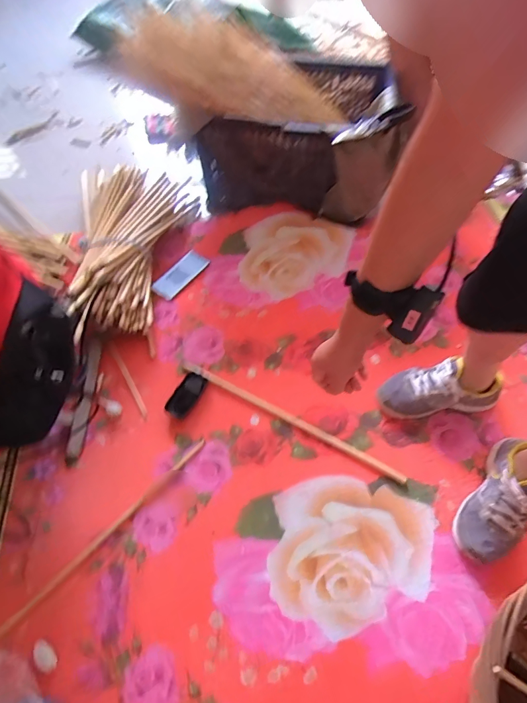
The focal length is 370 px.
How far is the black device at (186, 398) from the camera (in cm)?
79.1
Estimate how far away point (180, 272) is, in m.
0.942
